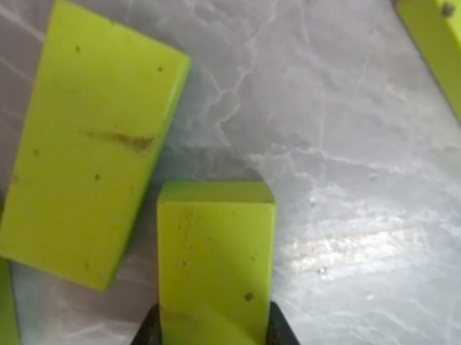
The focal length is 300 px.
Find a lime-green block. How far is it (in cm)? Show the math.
Position in the image: (214, 217)
Opposite edges: (160, 294), (270, 294)
Size in pixels = 270 - 160 = 110 px
Real size ≈ 2.9 cm
Distance = focal length × real size / size in pixels = 300 × 2.9 / 110 = 7.9 cm
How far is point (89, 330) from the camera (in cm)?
9.7
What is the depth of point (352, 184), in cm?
8.6
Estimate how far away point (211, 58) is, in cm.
7.7
